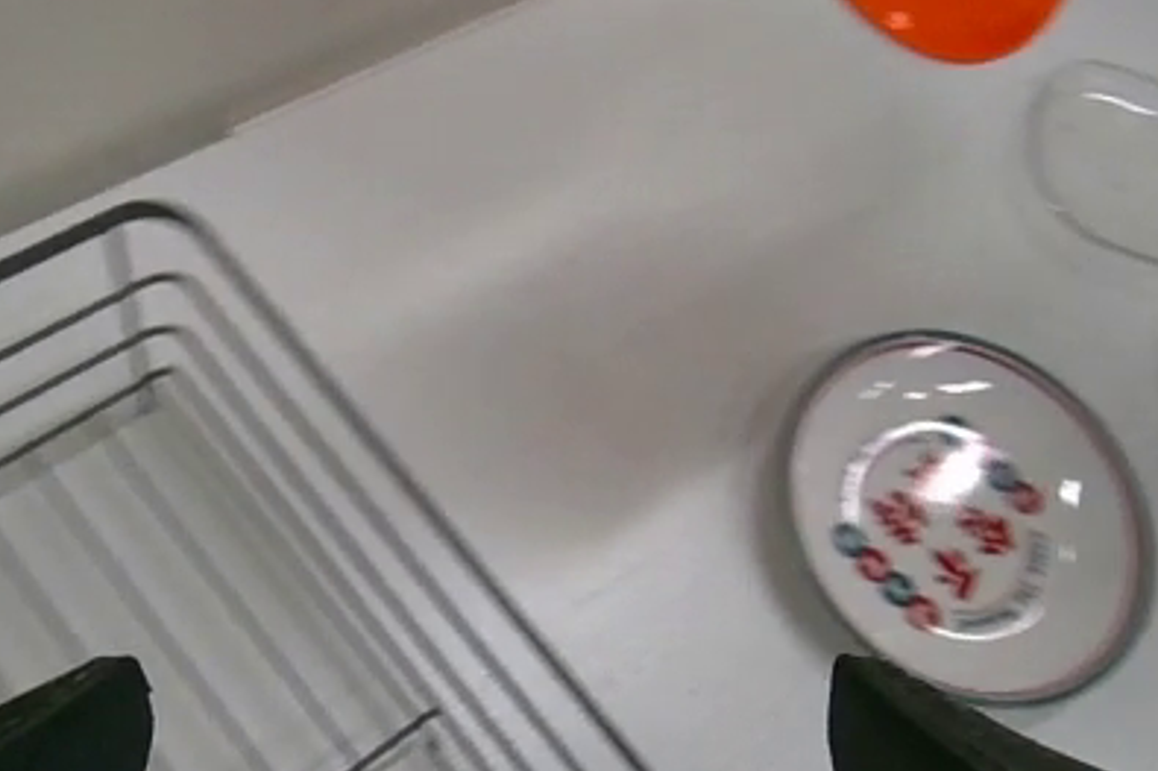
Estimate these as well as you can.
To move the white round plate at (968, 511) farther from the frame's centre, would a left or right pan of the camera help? Left
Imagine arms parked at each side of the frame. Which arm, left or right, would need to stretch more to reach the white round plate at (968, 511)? Left
